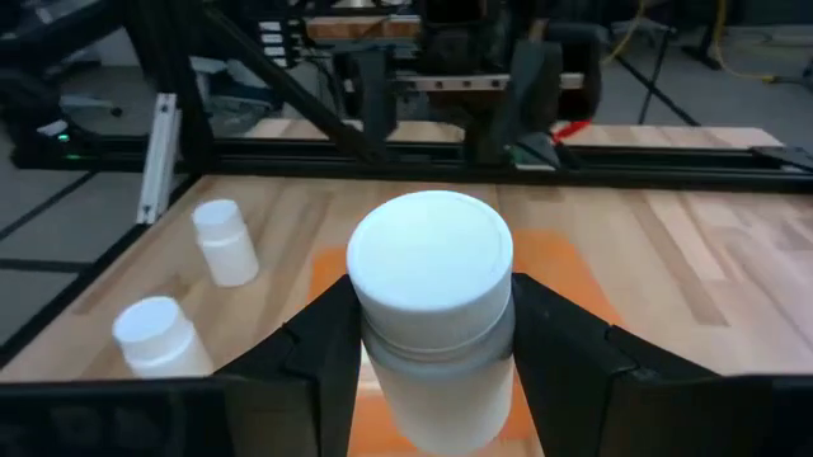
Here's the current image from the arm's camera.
To open up space between the gripper and the bottle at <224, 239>, which way should the gripper move sideways? Answer: Right.
Along the camera's depth axis, is the bottle farther or closer than the white cap at <430, 251>? Answer: Farther.
hey, in this photo is the bottle on the left or right side of the white cap at <430, 251>? Answer: Left.
Considering only down and up in the image, which one brings the gripper closer to the white cap at <430, 251>? Answer: Up.
